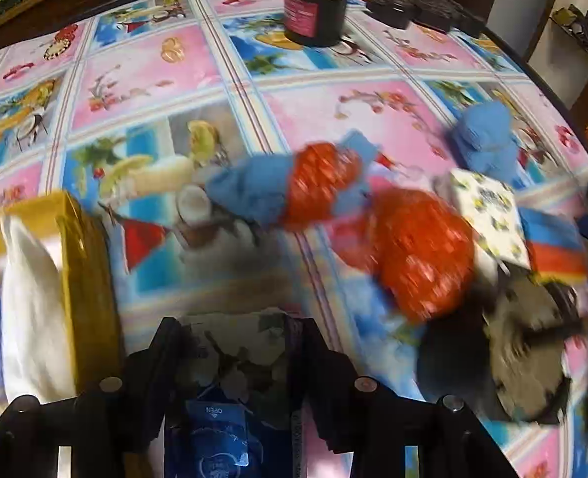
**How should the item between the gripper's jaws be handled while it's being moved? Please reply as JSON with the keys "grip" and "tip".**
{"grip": "firm but gentle", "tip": "Lift it clear of the things around it and lower it slowly before letting go."}

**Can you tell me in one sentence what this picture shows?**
A gripper holds a dark item with a blue label over a table with a colourful patterned cover, where crumpled blue and red items, a yellow-sided box and other small objects are scattered.

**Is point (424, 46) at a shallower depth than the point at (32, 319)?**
No

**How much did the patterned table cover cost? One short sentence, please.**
I can't tell its price from a photo.

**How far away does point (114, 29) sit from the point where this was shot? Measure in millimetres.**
261

